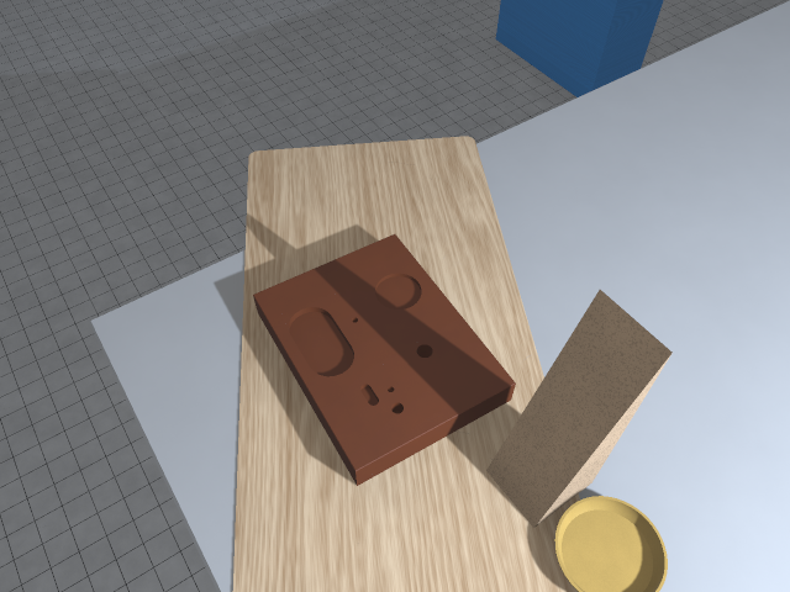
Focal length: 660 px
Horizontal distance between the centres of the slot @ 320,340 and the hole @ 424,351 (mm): 74
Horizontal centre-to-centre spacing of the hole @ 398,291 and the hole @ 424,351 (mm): 56
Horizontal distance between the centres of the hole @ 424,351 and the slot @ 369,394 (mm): 51
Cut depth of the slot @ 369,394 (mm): 4
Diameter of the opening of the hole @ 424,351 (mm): 11
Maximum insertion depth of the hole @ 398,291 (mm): 4
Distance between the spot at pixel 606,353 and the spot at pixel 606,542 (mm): 139
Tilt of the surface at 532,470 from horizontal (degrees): 72
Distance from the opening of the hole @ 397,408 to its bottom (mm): 12
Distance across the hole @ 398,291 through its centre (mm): 35
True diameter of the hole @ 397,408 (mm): 8
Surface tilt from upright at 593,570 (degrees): 90
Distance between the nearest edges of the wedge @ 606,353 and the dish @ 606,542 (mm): 5
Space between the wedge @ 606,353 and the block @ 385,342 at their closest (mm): 30
